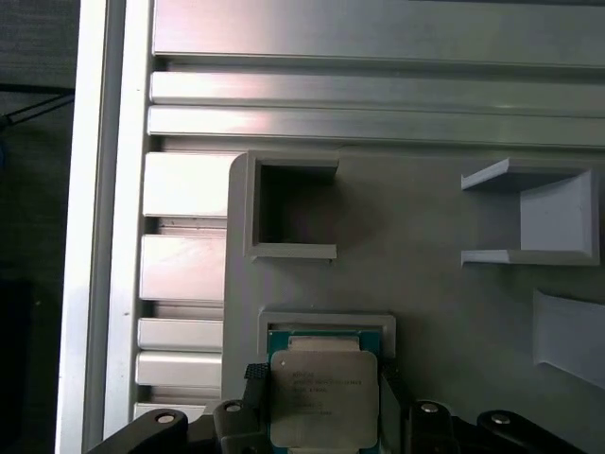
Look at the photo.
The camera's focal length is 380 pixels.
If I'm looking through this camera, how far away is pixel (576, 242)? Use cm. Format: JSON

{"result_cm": 13.7}

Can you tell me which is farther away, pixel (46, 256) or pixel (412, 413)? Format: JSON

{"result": "pixel (46, 256)"}

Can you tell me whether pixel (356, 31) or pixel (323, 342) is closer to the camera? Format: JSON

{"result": "pixel (323, 342)"}

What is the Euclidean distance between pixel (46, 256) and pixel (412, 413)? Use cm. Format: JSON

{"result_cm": 117.9}

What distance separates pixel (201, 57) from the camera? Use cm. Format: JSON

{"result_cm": 18.5}

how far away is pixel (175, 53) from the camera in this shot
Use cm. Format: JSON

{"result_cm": 18.4}

